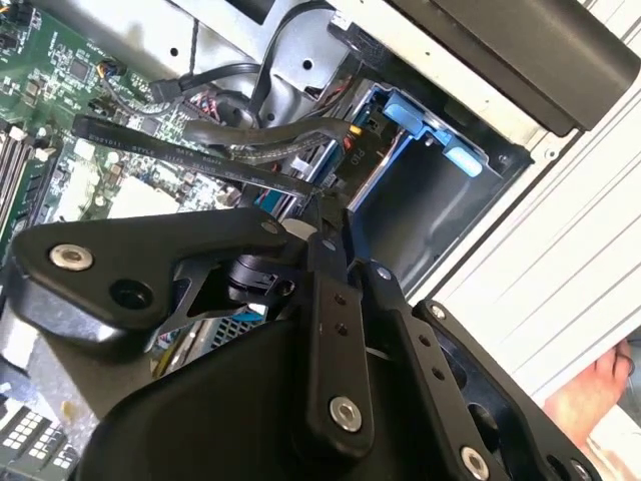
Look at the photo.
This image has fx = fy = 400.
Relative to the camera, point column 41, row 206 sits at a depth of 32.3 centimetres.
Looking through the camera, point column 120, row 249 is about 7.5 centimetres away.
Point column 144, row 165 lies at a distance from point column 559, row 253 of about 35.8 centimetres.
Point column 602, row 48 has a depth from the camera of 13.5 centimetres.
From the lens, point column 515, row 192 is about 15.8 centimetres away.
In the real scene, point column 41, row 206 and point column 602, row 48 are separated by 37.8 centimetres, point to point.
